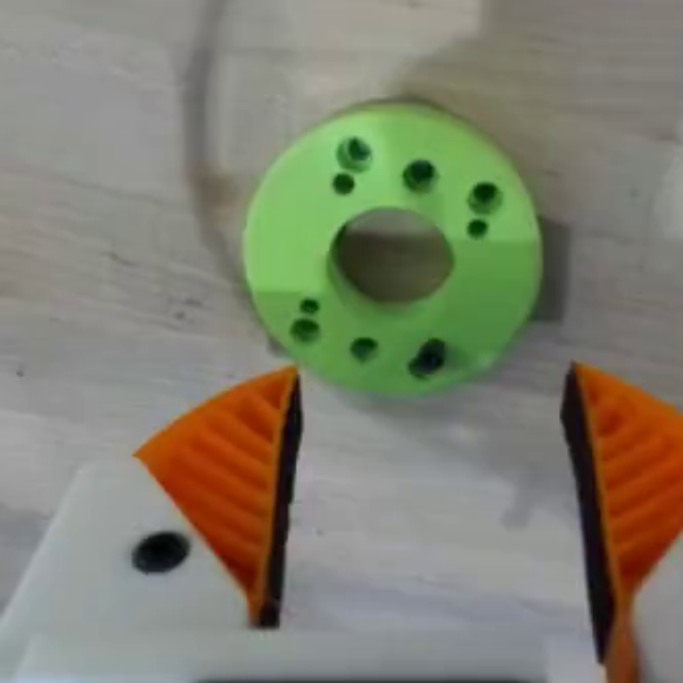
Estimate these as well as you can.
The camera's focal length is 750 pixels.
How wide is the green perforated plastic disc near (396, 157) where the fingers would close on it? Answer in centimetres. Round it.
About 9 centimetres

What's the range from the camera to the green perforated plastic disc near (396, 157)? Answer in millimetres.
About 208 millimetres

